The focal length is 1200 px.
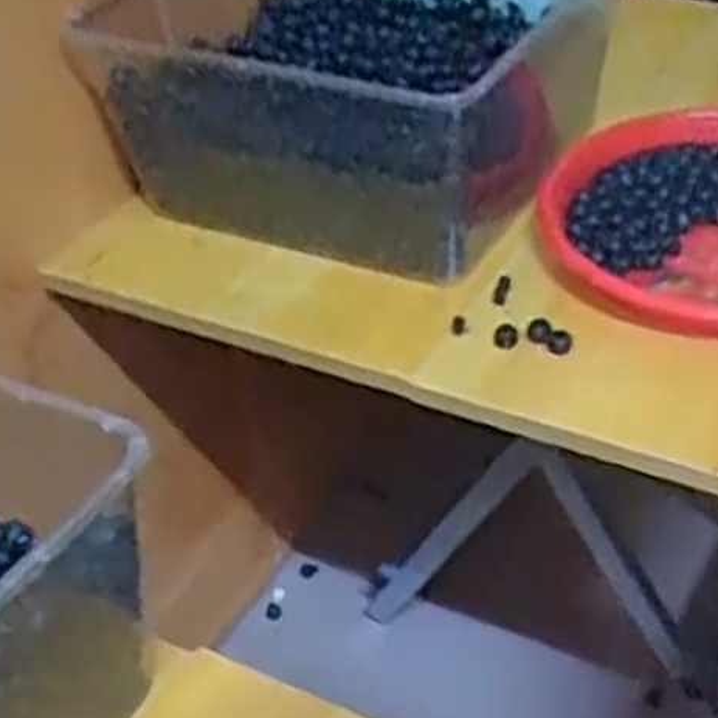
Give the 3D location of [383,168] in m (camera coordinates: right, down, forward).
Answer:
(0.016, -0.117, 0.757)

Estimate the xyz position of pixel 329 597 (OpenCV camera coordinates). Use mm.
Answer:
(-31, 245, 1224)

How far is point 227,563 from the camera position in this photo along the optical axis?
123.6 cm

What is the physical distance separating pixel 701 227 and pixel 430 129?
0.721 ft

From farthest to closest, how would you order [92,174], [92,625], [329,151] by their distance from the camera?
[92,174] > [329,151] > [92,625]

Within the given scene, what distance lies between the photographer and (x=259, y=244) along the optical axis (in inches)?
33.05

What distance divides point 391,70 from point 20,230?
0.31 metres

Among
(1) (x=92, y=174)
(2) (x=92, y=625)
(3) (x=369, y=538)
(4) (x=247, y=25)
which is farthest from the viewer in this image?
(3) (x=369, y=538)

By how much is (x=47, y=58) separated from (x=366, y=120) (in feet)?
0.74

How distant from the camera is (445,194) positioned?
0.74 m

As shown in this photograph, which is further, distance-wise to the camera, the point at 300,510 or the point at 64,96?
the point at 300,510

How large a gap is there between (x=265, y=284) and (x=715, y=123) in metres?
0.33

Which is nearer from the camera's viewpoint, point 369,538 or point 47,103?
point 47,103

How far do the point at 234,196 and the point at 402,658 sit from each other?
1.839ft

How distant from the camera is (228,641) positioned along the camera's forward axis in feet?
4.11

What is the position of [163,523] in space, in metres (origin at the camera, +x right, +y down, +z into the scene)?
(-0.194, 0.165, 1.214)

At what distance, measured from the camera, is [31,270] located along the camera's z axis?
0.88 metres

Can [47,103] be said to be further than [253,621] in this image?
No

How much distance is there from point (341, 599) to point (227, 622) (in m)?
0.13

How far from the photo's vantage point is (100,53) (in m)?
0.84

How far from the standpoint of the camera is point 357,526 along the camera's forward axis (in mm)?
1152

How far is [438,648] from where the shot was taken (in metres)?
1.20

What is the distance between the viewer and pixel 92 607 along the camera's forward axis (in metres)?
0.51
